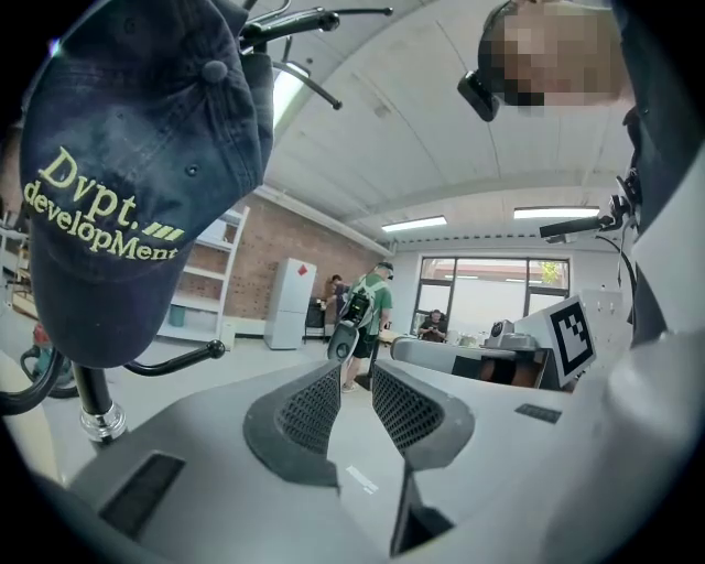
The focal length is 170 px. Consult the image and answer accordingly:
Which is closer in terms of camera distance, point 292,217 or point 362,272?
point 292,217

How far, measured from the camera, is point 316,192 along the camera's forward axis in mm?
2901

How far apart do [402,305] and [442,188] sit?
316.4 cm

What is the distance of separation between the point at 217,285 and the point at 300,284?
4.452 feet

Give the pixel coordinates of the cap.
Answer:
[132, 186]

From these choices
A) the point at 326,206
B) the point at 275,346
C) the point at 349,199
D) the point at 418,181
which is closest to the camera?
the point at 418,181

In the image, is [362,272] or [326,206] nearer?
[326,206]

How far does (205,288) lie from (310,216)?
2.254m

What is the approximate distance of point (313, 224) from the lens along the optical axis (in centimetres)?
337.9

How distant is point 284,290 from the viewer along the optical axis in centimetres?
248.0

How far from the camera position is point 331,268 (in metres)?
3.820

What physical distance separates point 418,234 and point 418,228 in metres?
0.305

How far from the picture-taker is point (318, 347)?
3.159 m

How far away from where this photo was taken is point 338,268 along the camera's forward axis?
398.3cm

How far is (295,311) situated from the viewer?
2637 millimetres

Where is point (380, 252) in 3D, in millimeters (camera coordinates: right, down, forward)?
(735, -819, 4838)

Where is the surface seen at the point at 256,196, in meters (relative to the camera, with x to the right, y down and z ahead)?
(-1.758, -1.488, 2.518)

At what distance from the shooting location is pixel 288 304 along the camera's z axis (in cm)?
253.3
